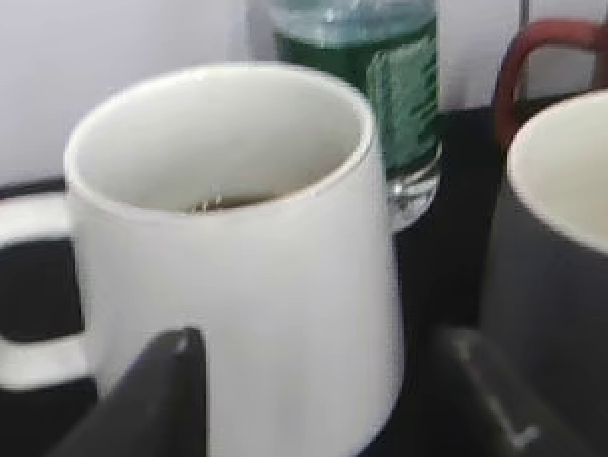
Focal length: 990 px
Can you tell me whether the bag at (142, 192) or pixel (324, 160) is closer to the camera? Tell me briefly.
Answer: I can't spot any bag.
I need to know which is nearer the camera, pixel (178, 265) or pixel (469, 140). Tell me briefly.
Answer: pixel (178, 265)
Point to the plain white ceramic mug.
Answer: (237, 259)
